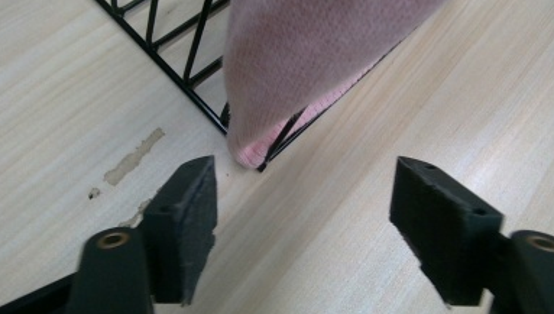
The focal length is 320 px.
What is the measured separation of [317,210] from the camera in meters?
0.171

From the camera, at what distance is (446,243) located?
75 mm

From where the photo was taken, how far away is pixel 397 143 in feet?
0.613

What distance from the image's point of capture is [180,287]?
0.070 m

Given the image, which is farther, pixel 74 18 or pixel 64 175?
pixel 74 18

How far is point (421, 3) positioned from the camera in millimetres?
70

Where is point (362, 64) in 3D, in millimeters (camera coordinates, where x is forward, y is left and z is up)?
(88, -24, 26)

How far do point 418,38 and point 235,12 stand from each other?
6.43 inches

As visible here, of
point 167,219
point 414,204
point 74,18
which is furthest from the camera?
point 74,18

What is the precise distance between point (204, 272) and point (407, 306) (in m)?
0.106

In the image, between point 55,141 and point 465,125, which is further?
point 465,125

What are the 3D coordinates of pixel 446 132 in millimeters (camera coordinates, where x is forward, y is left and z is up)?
(192, -104, 15)

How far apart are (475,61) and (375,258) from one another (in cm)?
15.0

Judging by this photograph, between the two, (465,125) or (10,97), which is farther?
(465,125)

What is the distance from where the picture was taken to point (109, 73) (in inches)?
7.16

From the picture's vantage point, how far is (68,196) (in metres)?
0.160

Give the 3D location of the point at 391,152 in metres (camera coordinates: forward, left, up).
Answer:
(0.185, -0.067, 0.003)

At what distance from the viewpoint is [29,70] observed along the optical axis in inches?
7.01

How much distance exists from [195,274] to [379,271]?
0.118 m

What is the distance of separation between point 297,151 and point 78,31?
0.490ft

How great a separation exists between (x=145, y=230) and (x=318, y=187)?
0.118 m

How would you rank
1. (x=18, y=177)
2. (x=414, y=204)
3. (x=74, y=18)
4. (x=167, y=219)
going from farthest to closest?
(x=74, y=18) → (x=18, y=177) → (x=414, y=204) → (x=167, y=219)

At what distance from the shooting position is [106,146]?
0.169m
